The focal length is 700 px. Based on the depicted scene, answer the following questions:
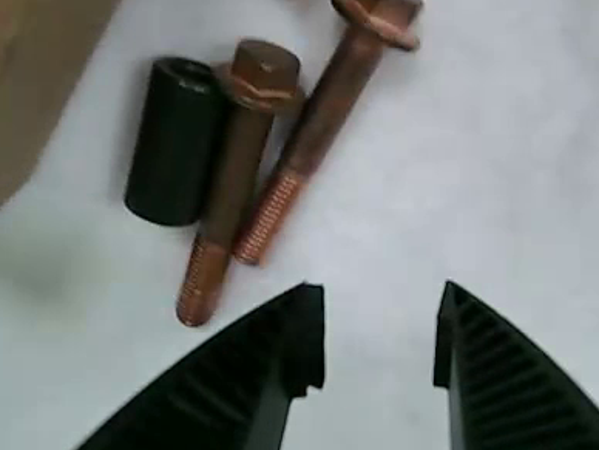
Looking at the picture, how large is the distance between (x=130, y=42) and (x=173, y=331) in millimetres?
78

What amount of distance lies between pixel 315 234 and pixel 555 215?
0.199ft

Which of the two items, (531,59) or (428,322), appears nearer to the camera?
(531,59)

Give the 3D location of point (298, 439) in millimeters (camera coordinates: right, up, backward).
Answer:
(0, -63, -207)

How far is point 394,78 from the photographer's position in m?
0.160

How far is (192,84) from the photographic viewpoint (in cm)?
14.9

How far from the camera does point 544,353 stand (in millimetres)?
110

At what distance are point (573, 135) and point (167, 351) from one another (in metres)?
0.122

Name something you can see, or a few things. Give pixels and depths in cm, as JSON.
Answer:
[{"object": "black sleeve", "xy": [176, 139], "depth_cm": 15.4}]

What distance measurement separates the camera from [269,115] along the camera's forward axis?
6.07 inches

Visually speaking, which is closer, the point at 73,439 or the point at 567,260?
the point at 567,260

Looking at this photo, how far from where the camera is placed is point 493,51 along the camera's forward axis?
0.508 ft

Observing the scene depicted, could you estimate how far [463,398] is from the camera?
100mm

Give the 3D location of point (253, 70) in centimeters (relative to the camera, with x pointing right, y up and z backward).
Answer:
(-0.9, 3.2, -14.6)

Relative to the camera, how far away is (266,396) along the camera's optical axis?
0.107 m

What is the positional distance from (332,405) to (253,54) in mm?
105

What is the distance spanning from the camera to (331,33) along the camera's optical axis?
157 millimetres
